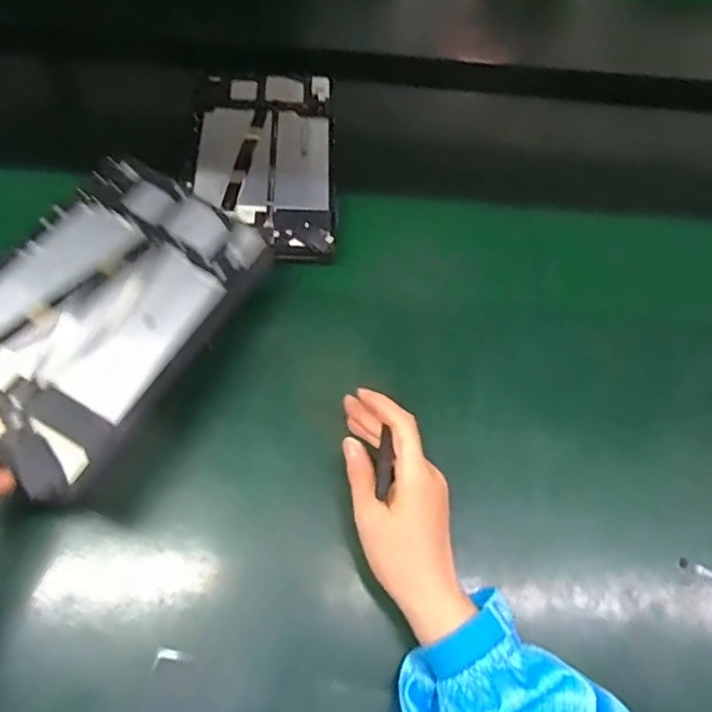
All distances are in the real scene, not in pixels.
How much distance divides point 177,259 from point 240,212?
4.47 inches

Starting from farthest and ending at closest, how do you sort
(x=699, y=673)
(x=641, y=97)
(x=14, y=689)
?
(x=641, y=97) → (x=699, y=673) → (x=14, y=689)

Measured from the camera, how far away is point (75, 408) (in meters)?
0.369

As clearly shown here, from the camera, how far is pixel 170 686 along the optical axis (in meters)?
0.421

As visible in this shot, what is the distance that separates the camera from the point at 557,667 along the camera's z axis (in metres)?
0.362

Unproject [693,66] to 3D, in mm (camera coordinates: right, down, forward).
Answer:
(552, -483, 952)

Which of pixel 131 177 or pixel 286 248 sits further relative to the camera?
pixel 286 248

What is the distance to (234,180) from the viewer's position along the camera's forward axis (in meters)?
0.547

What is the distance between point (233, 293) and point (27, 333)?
0.148 metres

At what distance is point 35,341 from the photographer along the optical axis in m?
0.382

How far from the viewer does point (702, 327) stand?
1.876 ft

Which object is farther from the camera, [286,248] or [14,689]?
[286,248]

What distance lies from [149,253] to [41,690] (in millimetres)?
313

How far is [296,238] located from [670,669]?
1.424ft

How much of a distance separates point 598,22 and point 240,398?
2.978ft

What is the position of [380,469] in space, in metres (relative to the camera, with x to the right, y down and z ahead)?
(0.015, 0.076, 0.416)

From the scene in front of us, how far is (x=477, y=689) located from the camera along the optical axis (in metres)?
0.370

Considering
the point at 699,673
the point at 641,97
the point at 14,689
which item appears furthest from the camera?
the point at 641,97

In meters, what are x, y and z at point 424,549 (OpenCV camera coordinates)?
(0.043, 0.125, 0.403)

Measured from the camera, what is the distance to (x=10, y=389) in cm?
36.1

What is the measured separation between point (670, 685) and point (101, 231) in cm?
52.5

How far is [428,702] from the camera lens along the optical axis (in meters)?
0.397

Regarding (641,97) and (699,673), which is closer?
(699,673)
